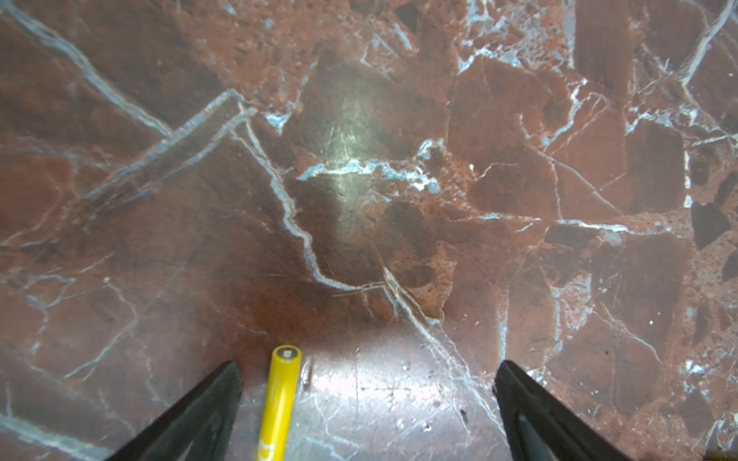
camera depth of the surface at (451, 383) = 11.7 centimetres
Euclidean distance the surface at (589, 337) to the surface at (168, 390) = 18.9 centimetres
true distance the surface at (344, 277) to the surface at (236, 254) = 4.0 centimetres
